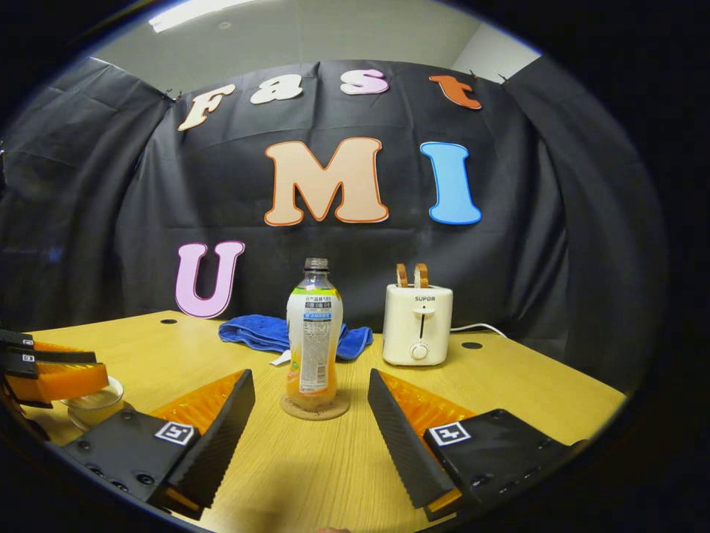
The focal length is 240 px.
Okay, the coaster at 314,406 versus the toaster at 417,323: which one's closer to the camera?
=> Should be the coaster.
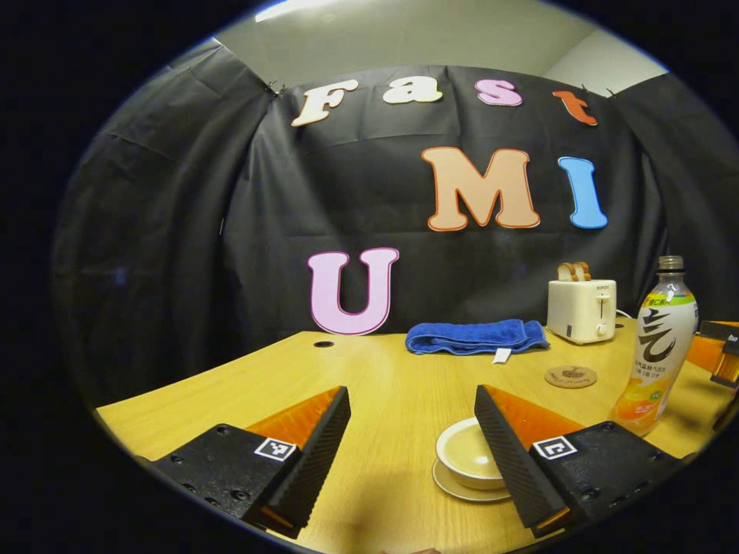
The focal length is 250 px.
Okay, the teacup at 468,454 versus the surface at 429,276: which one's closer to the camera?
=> Should be the teacup at 468,454.
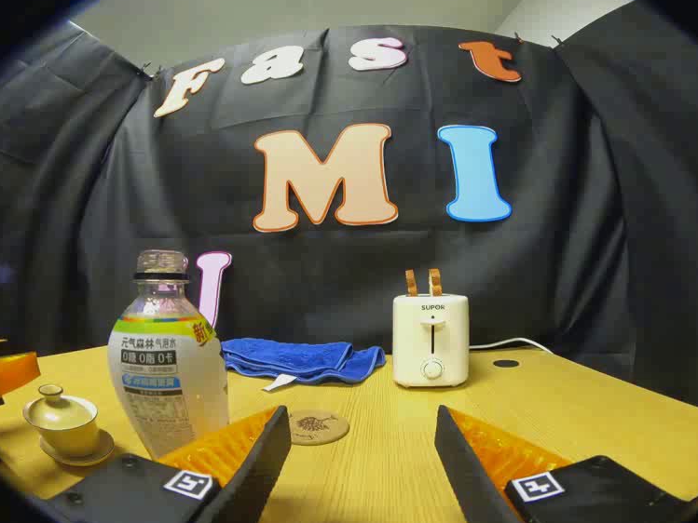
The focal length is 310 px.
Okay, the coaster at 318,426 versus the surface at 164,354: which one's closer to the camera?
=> Should be the surface at 164,354.
